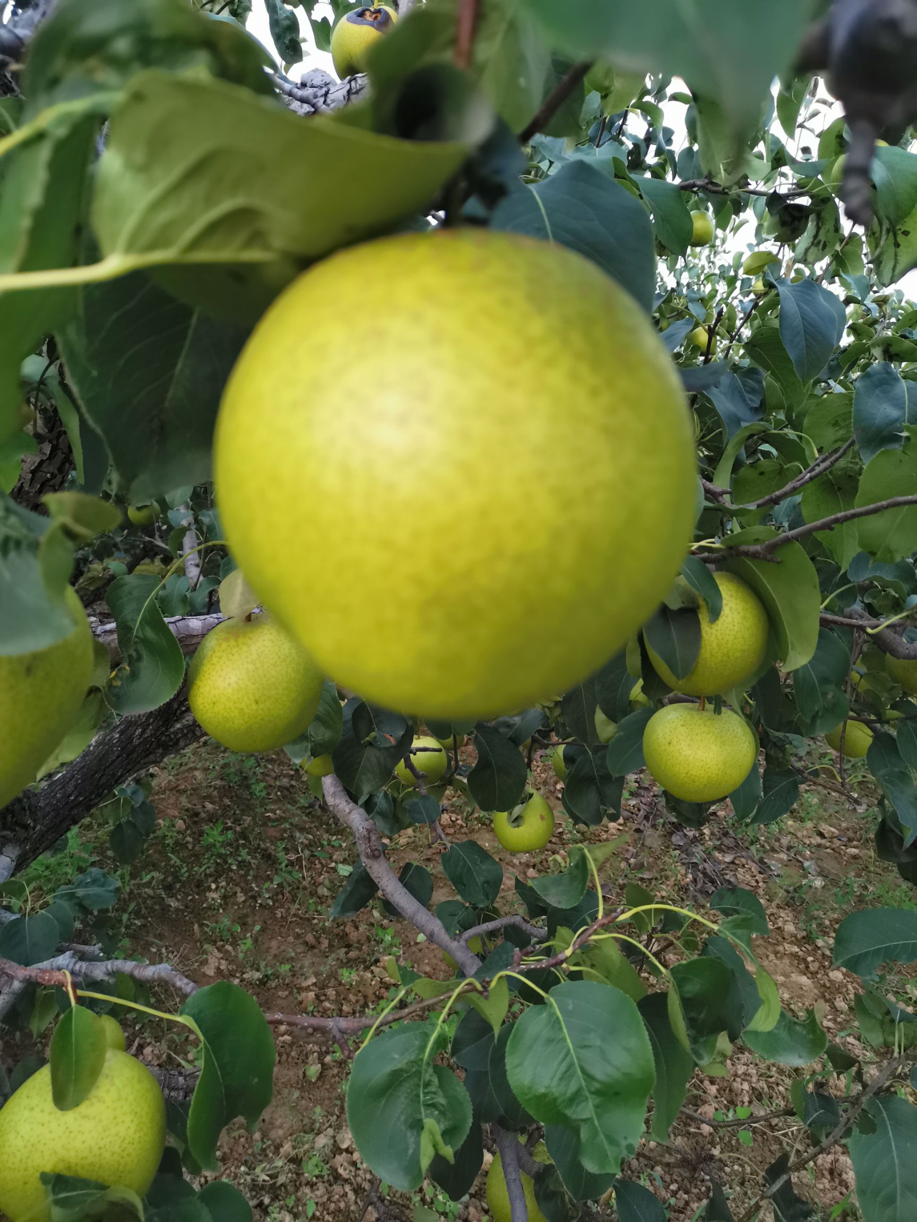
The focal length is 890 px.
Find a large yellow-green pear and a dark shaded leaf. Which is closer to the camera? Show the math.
Large yellow-green pear: pixel (457, 460), depth ≈ 16.9 cm
Dark shaded leaf: pixel (227, 1066), depth ≈ 36.3 cm
Depths: 16.9 < 36.3
Closer: large yellow-green pear
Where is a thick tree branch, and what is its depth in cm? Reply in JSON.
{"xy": [388, 874], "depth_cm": 60.9}
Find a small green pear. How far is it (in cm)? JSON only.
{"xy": [253, 684], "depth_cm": 43.0}
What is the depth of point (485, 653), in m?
0.18
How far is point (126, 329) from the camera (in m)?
0.22
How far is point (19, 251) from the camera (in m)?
0.18
